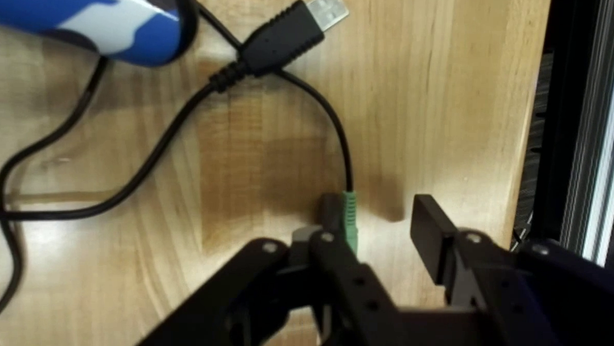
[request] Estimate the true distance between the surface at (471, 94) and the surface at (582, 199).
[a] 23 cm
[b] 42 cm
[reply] [a] 23 cm
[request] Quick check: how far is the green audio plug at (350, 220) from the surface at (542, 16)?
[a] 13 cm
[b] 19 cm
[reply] [a] 13 cm
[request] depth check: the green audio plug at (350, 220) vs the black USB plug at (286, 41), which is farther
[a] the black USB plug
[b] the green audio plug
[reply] [b] the green audio plug
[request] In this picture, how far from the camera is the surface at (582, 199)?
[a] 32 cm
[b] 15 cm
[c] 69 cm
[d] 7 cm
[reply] [a] 32 cm
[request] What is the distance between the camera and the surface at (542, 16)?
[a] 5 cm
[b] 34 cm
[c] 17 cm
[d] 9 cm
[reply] [c] 17 cm
